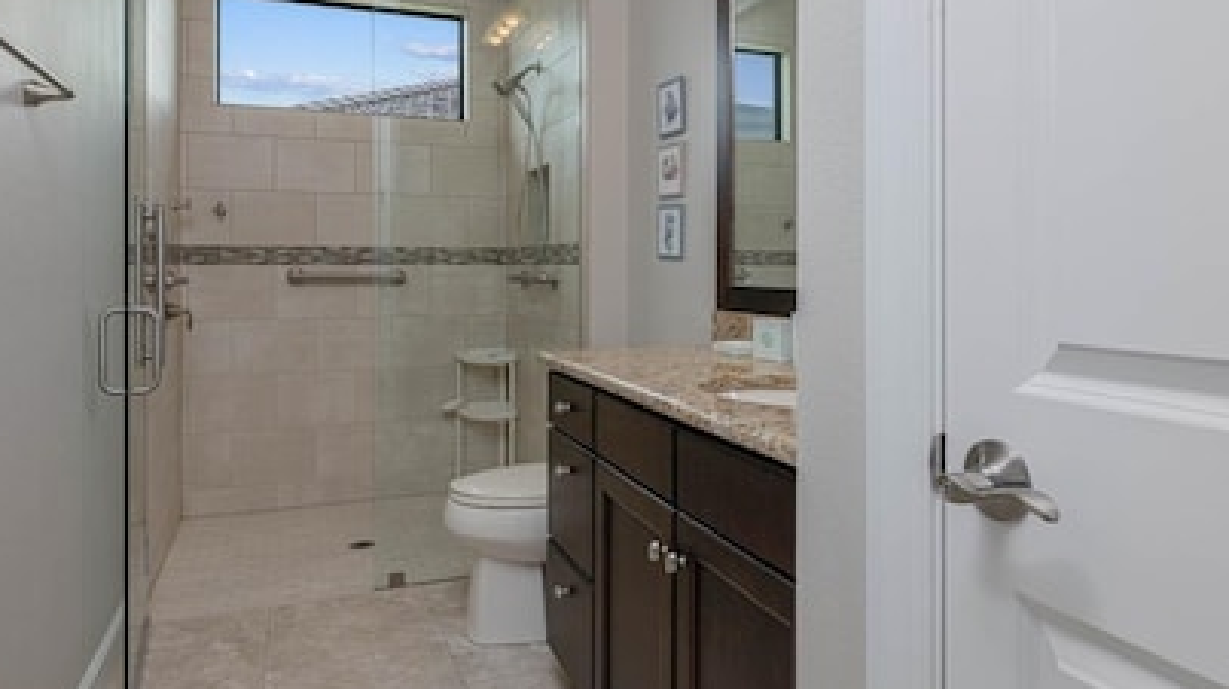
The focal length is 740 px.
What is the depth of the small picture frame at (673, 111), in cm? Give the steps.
Edge pixels: (671, 77), (672, 137)
Real size ≈ 19.3 cm
Apparent size = √((672 − 671)² + (137 − 77)²) = 60 px
Depth = focal length × real size ÷ apparent size = 740 × 19.3 ÷ 60 = 238.0 cm
